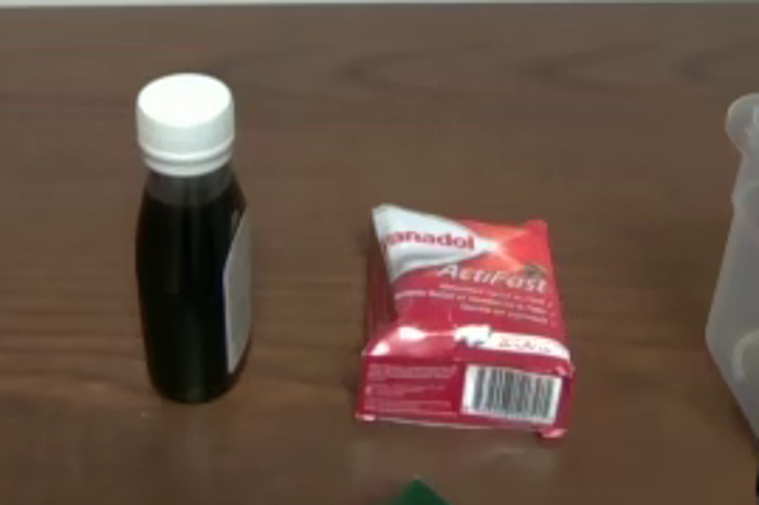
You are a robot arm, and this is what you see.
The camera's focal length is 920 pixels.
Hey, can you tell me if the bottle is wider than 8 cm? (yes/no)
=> no
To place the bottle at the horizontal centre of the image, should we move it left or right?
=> right
